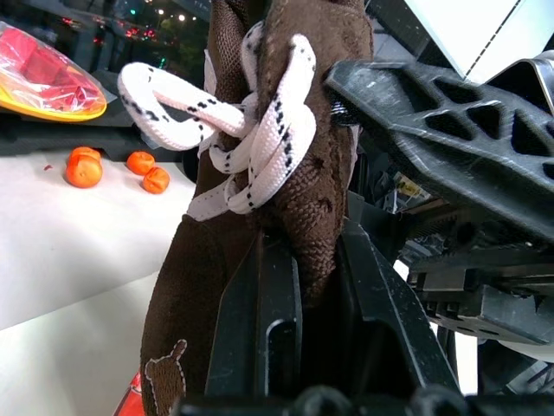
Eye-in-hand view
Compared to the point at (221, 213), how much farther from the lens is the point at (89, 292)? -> The depth of the point at (89, 292) minus the depth of the point at (221, 213) comes out to 19.8 centimeters.
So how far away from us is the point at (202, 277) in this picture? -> From where the picture was taken, the point at (202, 277) is about 10.4 centimeters away.
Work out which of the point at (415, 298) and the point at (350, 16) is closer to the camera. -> Checking the point at (415, 298) against the point at (350, 16), the one with less depth is the point at (415, 298).
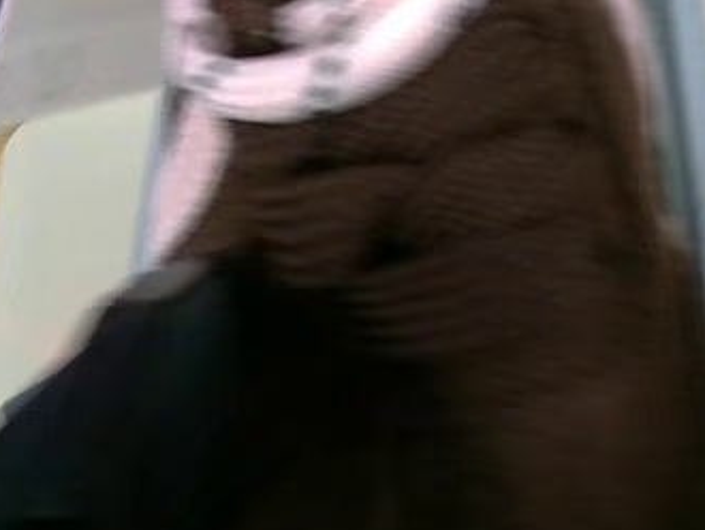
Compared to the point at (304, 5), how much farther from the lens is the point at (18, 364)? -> The depth of the point at (18, 364) minus the depth of the point at (304, 5) comes out to 10.7 centimeters.
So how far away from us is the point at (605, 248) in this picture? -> From where the picture was taken, the point at (605, 248) is about 9.4 centimeters away.
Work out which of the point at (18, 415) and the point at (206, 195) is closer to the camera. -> Checking the point at (18, 415) against the point at (206, 195), the one with less depth is the point at (18, 415).
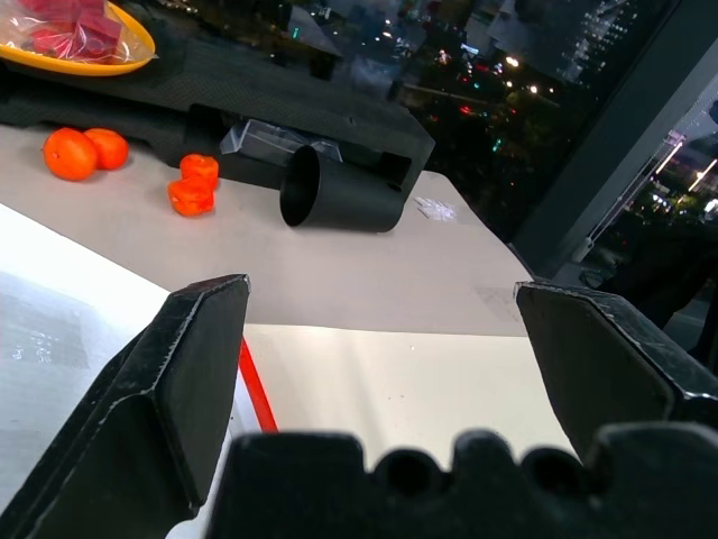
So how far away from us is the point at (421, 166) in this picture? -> From where the picture was taken, the point at (421, 166) is about 52.7 centimeters away.
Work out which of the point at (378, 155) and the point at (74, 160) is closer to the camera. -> Checking the point at (378, 155) against the point at (74, 160), the one with less depth is the point at (74, 160).
